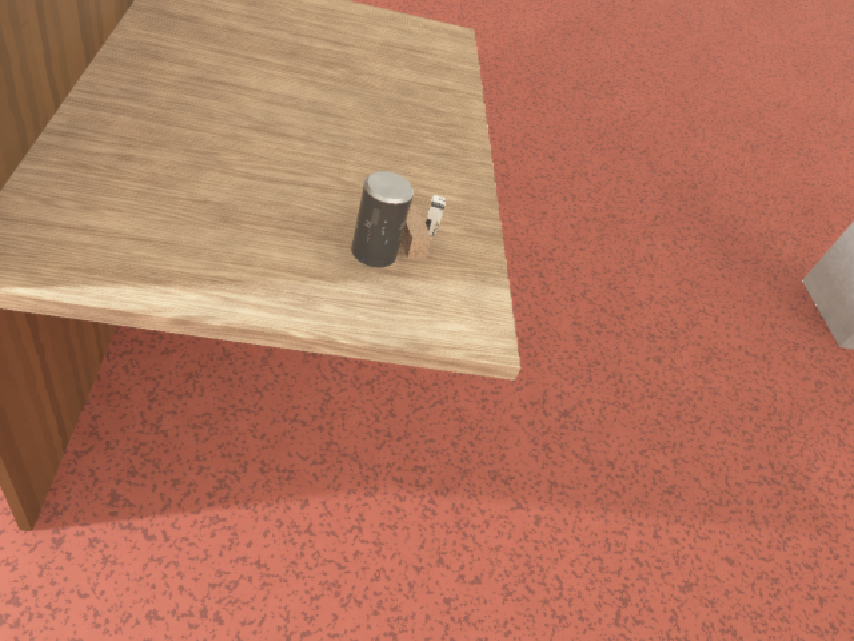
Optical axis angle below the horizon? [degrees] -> 45
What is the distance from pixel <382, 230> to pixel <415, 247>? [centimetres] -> 8.4
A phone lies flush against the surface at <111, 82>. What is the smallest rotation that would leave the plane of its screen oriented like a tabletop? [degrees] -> 0
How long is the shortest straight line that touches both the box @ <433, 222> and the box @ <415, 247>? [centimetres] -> 1.1
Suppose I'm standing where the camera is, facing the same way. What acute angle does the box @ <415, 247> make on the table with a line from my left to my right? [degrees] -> 74
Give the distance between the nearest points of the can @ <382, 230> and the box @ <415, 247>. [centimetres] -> 1.4
